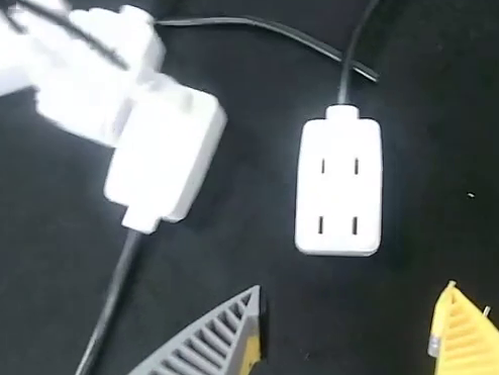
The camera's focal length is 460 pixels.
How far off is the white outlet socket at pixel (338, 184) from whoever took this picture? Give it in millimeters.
Close to 163 millimeters.
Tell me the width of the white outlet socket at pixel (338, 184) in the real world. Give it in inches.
roughly 1.2 inches
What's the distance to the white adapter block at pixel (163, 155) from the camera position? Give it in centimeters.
About 16.7 centimeters from the camera.
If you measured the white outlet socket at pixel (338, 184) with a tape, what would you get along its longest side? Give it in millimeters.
Maybe 57 millimeters.
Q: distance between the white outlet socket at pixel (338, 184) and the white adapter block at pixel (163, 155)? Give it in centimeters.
roughly 6.5 centimeters
